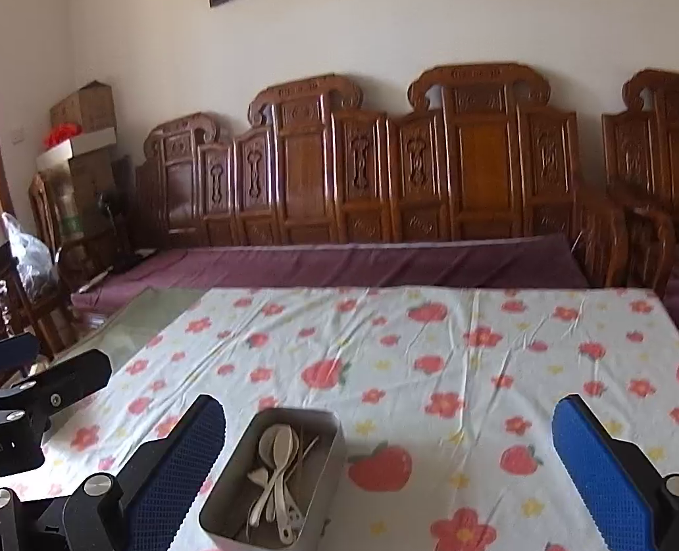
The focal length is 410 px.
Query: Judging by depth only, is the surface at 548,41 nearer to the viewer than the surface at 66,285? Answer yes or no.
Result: Yes.
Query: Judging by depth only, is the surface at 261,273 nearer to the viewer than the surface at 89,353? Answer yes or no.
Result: No.
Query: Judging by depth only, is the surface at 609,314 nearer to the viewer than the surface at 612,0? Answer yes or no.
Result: Yes.
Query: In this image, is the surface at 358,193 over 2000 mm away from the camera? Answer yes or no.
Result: No.
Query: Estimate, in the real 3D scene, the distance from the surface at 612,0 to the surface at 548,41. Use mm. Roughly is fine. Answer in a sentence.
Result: The surface at 612,0 and the surface at 548,41 sit about 332 mm from each other.
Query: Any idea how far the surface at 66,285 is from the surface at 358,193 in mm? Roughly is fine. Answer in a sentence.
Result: The distance from the surface at 66,285 to the surface at 358,193 is 1439 mm.
